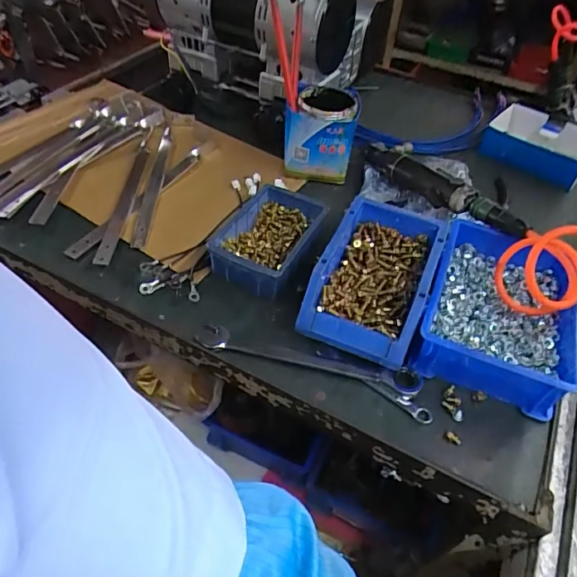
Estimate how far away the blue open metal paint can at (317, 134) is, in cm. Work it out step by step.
Edge pixels: (342, 90), (341, 183)
Real size ≈ 13.7 cm
Size in pixels = √((342 - 341)² + (183 - 90)²) = 93 px
Focal length ≈ 470 px
Distance = focal length × real size / size in pixels = 470 × 13.7 / 93 = 69.2 cm
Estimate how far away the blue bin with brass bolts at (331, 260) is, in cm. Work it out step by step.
Edge pixels: (399, 207), (343, 351)
Real size ≈ 17.0 cm
Size in pixels = √((399 - 343)² + (351 - 207)²) = 155 px
Distance = focal length × real size / size in pixels = 470 × 17.0 / 155 = 51.5 cm
